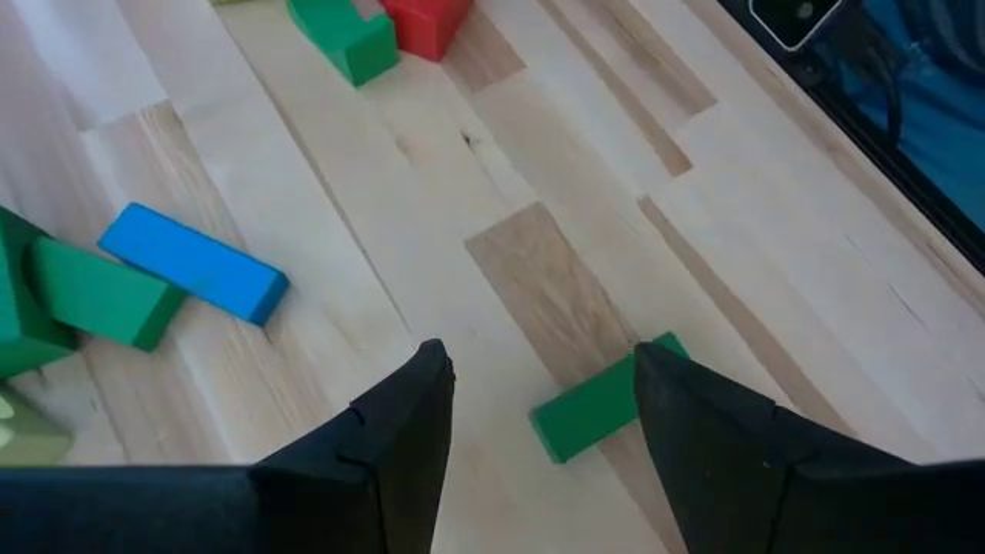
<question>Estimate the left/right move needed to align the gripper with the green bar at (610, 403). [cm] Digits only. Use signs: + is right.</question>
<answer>+3.7</answer>
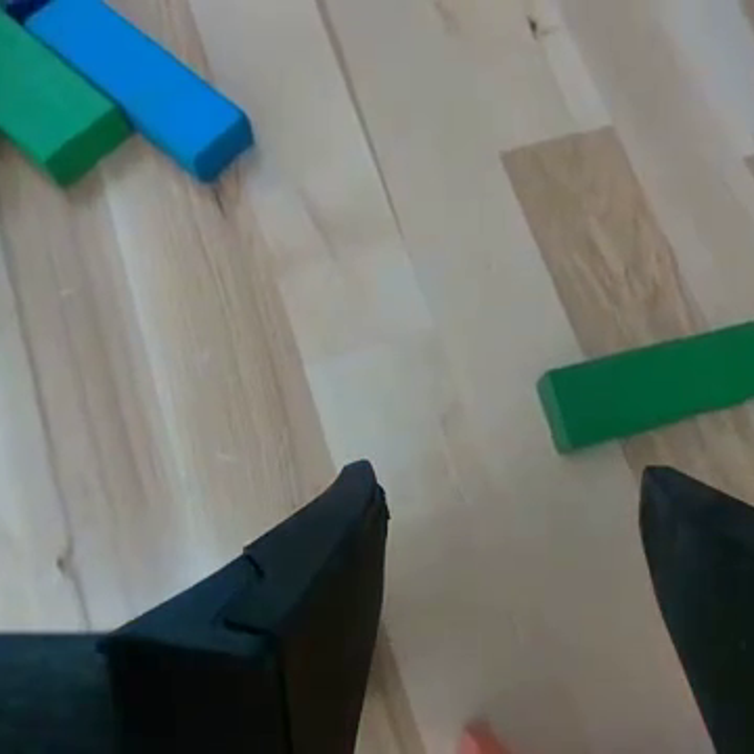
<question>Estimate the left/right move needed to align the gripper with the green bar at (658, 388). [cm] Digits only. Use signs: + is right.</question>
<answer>+5.3</answer>
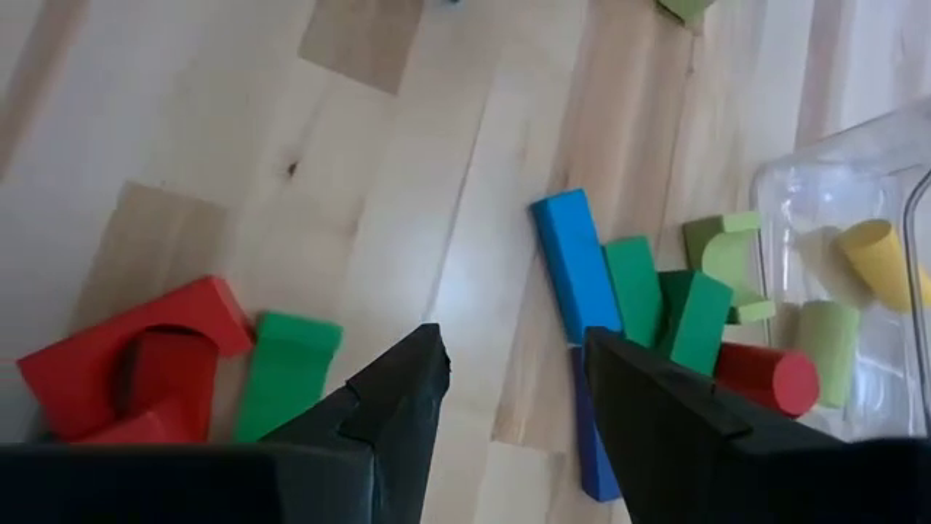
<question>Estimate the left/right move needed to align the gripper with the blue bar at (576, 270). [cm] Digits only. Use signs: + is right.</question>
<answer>+4.0</answer>
